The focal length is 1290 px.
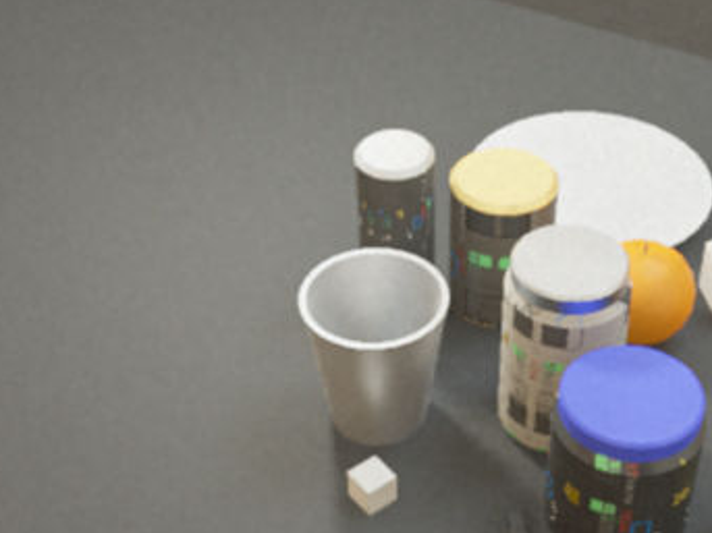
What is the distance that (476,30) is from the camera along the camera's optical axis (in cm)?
123.6

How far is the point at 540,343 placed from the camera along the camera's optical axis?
76.1 centimetres

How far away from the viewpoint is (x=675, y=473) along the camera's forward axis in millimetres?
700

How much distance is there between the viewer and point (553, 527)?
76.4cm

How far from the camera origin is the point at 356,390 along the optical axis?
2.608 feet

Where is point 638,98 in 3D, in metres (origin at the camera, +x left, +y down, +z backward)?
(-0.250, -0.148, -1.136)

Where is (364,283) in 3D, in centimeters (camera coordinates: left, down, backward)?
(-0.6, 1.1, -83.9)

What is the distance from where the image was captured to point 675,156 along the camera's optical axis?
1.040m

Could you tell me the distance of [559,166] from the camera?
105.6cm

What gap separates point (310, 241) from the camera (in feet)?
3.282

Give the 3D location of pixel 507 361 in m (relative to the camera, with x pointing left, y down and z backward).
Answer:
(-0.095, 0.060, -0.798)

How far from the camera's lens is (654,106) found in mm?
1125
